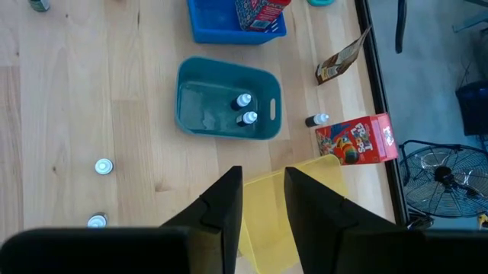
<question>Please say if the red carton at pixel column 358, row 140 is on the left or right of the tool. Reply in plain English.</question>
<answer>To reach the red carton at pixel column 358, row 140, the hand has to go right.</answer>
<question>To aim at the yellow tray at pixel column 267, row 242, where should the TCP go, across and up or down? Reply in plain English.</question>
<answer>Depth aside, aligning with the yellow tray at pixel column 267, row 242 needs a move of 0.028 m to the right and 0.245 m down.</answer>
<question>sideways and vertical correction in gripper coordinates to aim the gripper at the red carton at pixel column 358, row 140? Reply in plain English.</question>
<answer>The in-plane displacement from the gripper axis to the red carton at pixel column 358, row 140 amounts to 0.170 m to the right and 0.087 m down.</answer>
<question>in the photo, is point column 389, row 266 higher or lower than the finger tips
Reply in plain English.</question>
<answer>In the photo, point column 389, row 266 appears lower than the finger tips.</answer>
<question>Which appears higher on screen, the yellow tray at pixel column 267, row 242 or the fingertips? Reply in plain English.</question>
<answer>The fingertips are higher in the shot.</answer>
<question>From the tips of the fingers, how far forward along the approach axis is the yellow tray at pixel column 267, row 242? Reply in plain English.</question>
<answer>Ignoring sideways offset, the yellow tray at pixel column 267, row 242 is ahead of the fingertips along the tool axis by 0.216 m.</answer>
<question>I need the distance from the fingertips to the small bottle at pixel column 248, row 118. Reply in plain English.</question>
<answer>Distance from the claw tips to the small bottle at pixel column 248, row 118 is estimated at 0.266 m.</answer>
